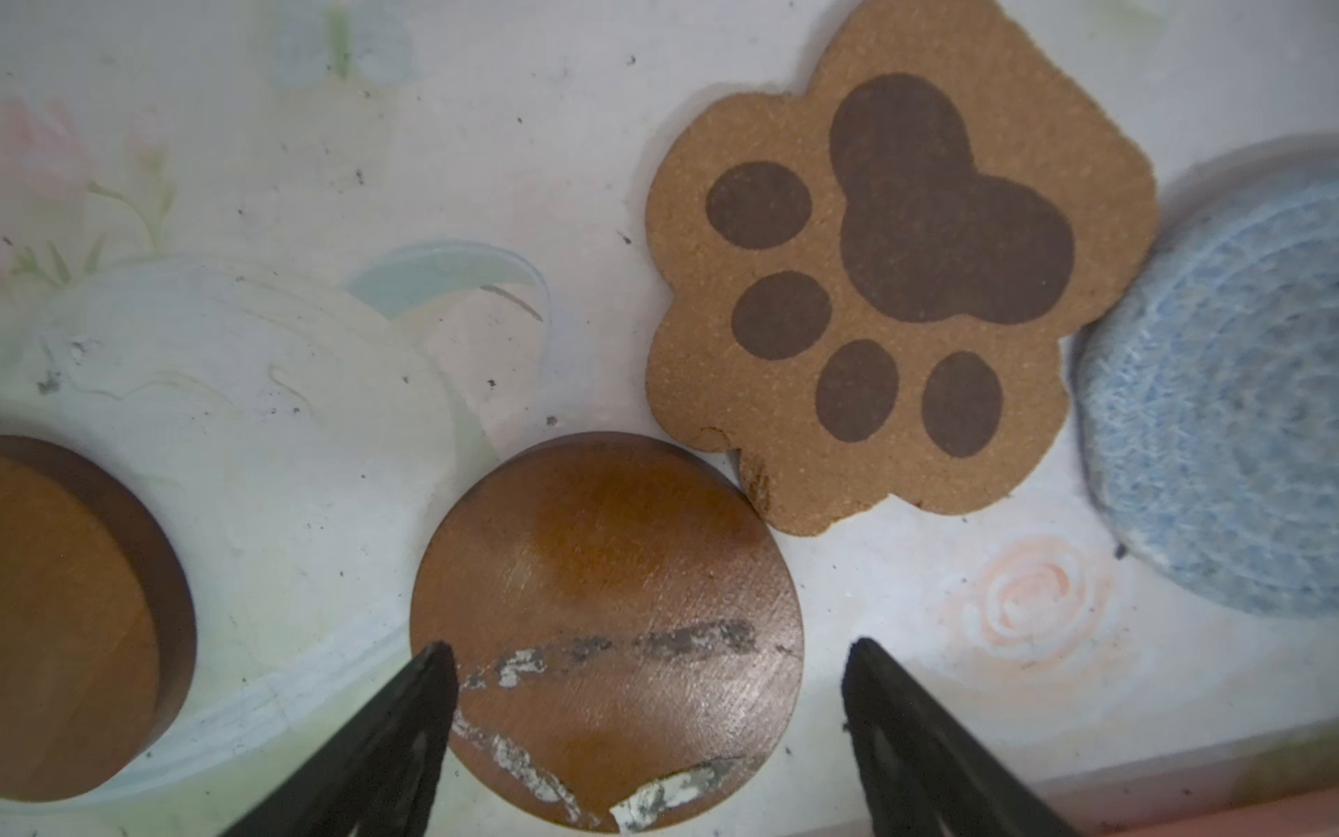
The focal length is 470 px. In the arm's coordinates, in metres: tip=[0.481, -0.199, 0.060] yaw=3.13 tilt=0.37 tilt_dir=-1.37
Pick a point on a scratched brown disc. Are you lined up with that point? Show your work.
Scratched brown disc: at (607, 591)
Spot straight below the gripper: (658, 593)
Error right in the image ~ -0.014 m
Error up in the image ~ 0.000 m
Image right, in the arm's axes = (cos(yaw), sin(yaw)) = (cos(3.13), sin(3.13)) = (-1.000, 0.012)
Image up, in the arm's axes = (-sin(yaw), cos(yaw)) = (-0.012, -1.000)
Move = error right * image right + error up * image up = -0.014 * (-1.000, 0.012) + 0.000 * (-0.012, -1.000) = (0.014, 0.000) m
New position = tip + move = (0.481, -0.199) + (0.014, 0.000) = (0.495, -0.199) m
Length of the move = sqrt(0.014**2 + 0.000**2) = 0.014 m
Lined up (within 0.02 m)? 0.014 < 0.02, so yes
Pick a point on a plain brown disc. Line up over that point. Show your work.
Plain brown disc: at (95, 600)
Spot straight below the gripper: (658, 593)
Error right in the image ~ -0.163 m
Error up in the image ~ -0.007 m
Image right, in the arm's axes = (cos(yaw), sin(yaw)) = (cos(3.13), sin(3.13)) = (-1.000, 0.012)
Image up, in the arm's axes = (-sin(yaw), cos(yaw)) = (-0.012, -1.000)
Move = error right * image right + error up * image up = -0.163 * (-1.000, 0.012) + (-0.007) * (-0.012, -1.000) = (0.163, 0.005) m
New position = tip + move = (0.481, -0.199) + (0.163, 0.005) = (0.644, -0.194) m
Length of the move = sqrt(0.163**2 + 0.005**2) = 0.163 m
Lined up before moving (within 0.02 m)? 0.163 >= 0.02, so no
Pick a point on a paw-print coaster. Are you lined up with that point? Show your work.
Paw-print coaster: at (895, 224)
Spot straight below the gripper: (658, 593)
Error right in the image ~ 0.058 m
Error up in the image ~ 0.088 m
Image right, in the arm's axes = (cos(yaw), sin(yaw)) = (cos(3.13), sin(3.13)) = (-1.000, 0.012)
Image up, in the arm's axes = (-sin(yaw), cos(yaw)) = (-0.012, -1.000)
Move = error right * image right + error up * image up = 0.058 * (-1.000, 0.012) + 0.088 * (-0.012, -1.000) = (-0.059, -0.087) m
New position = tip + move = (0.481, -0.199) + (-0.059, -0.087) = (0.422, -0.286) m
Length of the move = sqrt((-0.059)**2 + (-0.087)**2) = 0.105 m
Lined up (within 0.02 m)? 0.105 >= 0.02, so no
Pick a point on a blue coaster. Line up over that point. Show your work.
Blue coaster: at (1211, 358)
Spot straight below the gripper: (658, 593)
Error right in the image ~ 0.134 m
Error up in the image ~ 0.058 m
Image right, in the arm's axes = (cos(yaw), sin(yaw)) = (cos(3.13), sin(3.13)) = (-1.000, 0.012)
Image up, in the arm's axes = (-sin(yaw), cos(yaw)) = (-0.012, -1.000)
Move = error right * image right + error up * image up = 0.134 * (-1.000, 0.012) + 0.058 * (-0.012, -1.000) = (-0.135, -0.056) m
New position = tip + move = (0.481, -0.199) + (-0.135, -0.056) = (0.346, -0.255) m
Length of the move = sqrt((-0.135)**2 + (-0.056)**2) = 0.146 m
Lined up before moving (within 0.02 m)? 0.146 >= 0.02, so no
